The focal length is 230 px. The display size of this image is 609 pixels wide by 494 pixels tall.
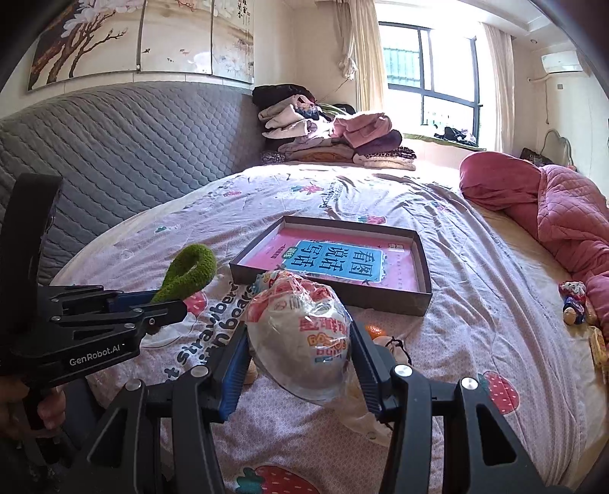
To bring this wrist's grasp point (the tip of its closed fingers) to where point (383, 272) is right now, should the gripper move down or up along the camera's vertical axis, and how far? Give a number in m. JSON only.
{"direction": "up", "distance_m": 0.025}

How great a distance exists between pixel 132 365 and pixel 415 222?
65.1cm

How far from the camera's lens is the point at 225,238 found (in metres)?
0.496

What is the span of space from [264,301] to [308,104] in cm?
166.7

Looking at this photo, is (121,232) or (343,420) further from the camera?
(121,232)

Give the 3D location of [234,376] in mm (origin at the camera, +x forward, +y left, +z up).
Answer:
(81, 26, -43)

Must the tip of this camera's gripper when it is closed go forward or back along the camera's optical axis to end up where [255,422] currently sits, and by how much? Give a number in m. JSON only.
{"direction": "forward", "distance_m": 0.049}

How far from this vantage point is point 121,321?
4.32 inches

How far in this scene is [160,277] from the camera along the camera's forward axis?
37.3 cm

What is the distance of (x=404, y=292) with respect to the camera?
0.279 metres

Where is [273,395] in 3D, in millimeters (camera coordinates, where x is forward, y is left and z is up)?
(206, 29, -129)

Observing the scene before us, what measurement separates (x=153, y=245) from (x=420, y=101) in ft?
12.212

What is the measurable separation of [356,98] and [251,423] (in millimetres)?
3043

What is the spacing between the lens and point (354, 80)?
2.078m

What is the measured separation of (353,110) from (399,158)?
166.9 cm

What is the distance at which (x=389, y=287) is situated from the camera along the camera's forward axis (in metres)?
0.334

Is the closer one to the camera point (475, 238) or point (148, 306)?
point (148, 306)

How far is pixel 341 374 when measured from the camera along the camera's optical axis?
0.097 metres

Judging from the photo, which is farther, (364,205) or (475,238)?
(364,205)

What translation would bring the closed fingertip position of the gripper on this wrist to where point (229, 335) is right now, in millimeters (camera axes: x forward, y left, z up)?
(139, 91, -49)

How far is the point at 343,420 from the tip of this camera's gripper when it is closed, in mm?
92

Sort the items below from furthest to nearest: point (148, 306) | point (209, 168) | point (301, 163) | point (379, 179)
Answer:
point (301, 163) → point (209, 168) → point (379, 179) → point (148, 306)

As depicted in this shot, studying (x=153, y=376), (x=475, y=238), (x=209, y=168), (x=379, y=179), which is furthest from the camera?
(x=209, y=168)

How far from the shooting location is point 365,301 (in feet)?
0.995

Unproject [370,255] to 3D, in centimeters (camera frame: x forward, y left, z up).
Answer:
(42.3, -12.8, 1.8)

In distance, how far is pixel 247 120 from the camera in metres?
1.262

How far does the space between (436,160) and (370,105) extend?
1.058 meters
